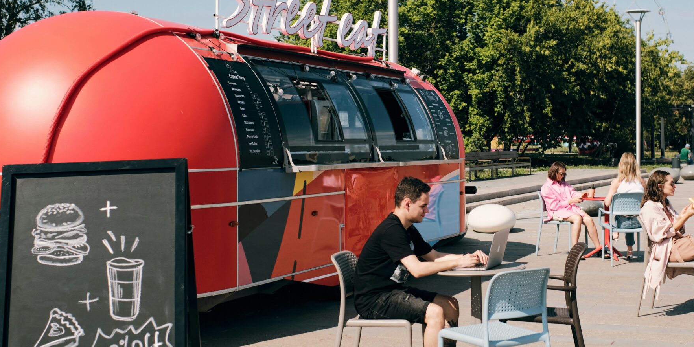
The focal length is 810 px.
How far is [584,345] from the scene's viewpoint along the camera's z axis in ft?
21.0

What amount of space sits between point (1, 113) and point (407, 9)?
31918 mm

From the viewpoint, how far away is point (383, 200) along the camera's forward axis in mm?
9970

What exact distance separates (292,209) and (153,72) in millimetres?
1960

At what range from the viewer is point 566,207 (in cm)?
1242

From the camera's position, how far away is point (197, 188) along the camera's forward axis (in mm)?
7152

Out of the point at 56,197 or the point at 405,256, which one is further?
the point at 405,256

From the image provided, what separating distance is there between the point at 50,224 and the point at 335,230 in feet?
15.8

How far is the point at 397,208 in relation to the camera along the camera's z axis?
6149 mm

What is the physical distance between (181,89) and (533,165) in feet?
122

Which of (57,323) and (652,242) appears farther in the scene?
(652,242)

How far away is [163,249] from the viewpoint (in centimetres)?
437

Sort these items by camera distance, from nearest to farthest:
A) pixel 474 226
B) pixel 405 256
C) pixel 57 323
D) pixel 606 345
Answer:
pixel 57 323, pixel 405 256, pixel 606 345, pixel 474 226

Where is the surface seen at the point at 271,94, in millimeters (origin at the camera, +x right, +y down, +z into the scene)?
(-752, -782, 8170)

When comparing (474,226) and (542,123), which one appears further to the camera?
(542,123)

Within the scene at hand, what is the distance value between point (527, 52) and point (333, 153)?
32867mm

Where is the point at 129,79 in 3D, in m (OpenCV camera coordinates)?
(-1.86, -0.81, 7.12)

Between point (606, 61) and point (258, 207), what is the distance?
1625 inches

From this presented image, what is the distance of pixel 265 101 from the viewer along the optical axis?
316 inches

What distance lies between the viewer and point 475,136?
38.6 m

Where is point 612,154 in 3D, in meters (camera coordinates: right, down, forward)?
(15.81, -1.15, 47.94)

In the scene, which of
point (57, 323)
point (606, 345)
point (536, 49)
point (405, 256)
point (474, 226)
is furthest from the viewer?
point (536, 49)

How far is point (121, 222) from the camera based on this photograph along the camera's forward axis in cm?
444
